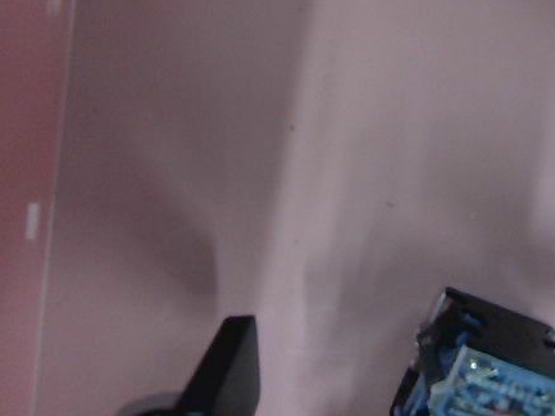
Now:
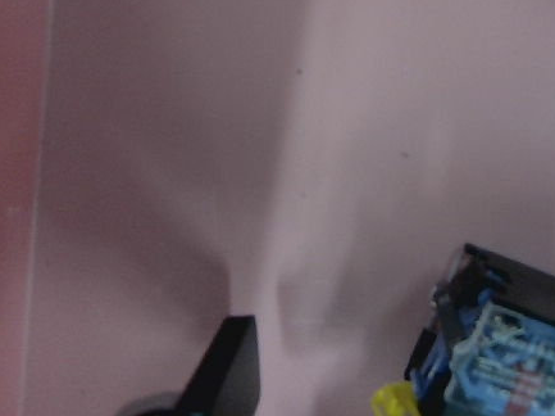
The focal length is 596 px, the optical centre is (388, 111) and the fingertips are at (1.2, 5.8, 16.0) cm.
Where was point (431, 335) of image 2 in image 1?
[414, 374]
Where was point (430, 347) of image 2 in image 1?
[412, 385]
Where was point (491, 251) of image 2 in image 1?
[470, 293]
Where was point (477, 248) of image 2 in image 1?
[457, 291]
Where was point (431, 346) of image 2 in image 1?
[414, 384]
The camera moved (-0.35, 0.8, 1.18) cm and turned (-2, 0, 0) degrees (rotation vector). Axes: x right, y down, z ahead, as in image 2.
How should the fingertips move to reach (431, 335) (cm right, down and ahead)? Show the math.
In image 1: (414, 374)
Lens distortion: small
With the camera's turn undone = (414, 374) rotated by (2, 0, 0) degrees = (414, 350)
Shift in x = 414 - 431 = -17 px
Pixels from centre = 414 - 388 = 26 px
Depth = (focal length * move right - pixels from centre * move ahead) / shift = (596 * (-0.35) - 26 * 1.18) / (-17) = (-208.6 - 30.68) / (-17) = -239.28 / (-17) = 14.1 cm
Right of the camera = (x - centre x) * depth / focal length = (431 - 388) * 14.1 / 596 = 1.0 cm
Down from the camera = (y - centre y) * depth / focal length = (335 - 111) * 14.1 / 596 = 5.3 cm
Offset = (right, down, depth) - fingertips = (1.0, 5.3, 14.1) - (1.2, 5.8, 16.0) = (-0.2, -0.5, -1.9) cm
Between the fingers? yes
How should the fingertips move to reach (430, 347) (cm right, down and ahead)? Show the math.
In image 1: (412, 385)
Lens distortion: small
With the camera's turn undone = (412, 385) rotated by (2, 0, 0) degrees = (412, 360)
Shift in x = 412 - 430 = -18 px
Pixels from centre = 412 - 388 = 24 px
Depth = (focal length * move right - pixels from centre * move ahead) / shift = (596 * (-0.35) - 24 * 1.18) / (-18) = (-208.6 - 28.32) / (-18) = -236.92 / (-18) = 13.2 cm
Right of the camera = (x - centre x) * depth / focal length = (430 - 388) * 13.2 / 596 = 0.9 cm
Down from the camera = (y - centre y) * depth / focal length = (347 - 111) * 13.2 / 596 = 5.2 cm
Offset = (right, down, depth) - fingertips = (0.9, 5.2, 13.2) - (1.2, 5.8, 16.0) = (-0.3, -0.6, -2.8) cm
Between the fingers? maybe
